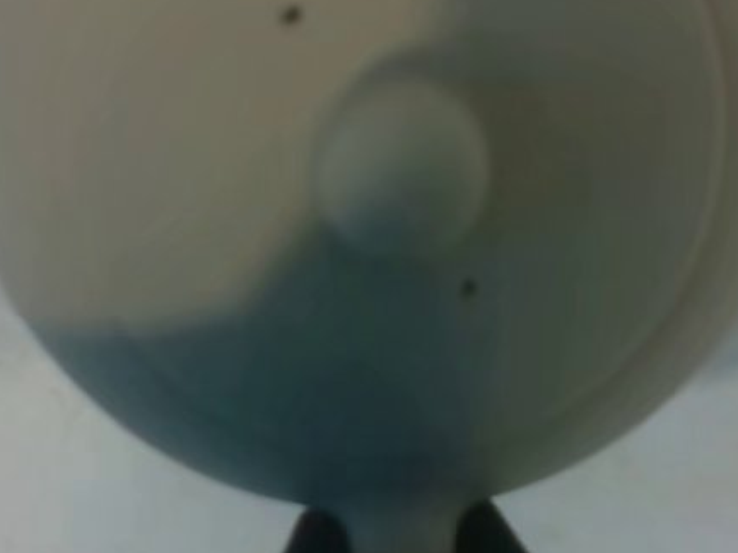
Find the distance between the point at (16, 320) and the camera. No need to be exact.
That's 6 inches.
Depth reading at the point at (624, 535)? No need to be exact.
About 7 inches.
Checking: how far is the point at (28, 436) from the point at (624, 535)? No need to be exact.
That's roughly 4 inches.
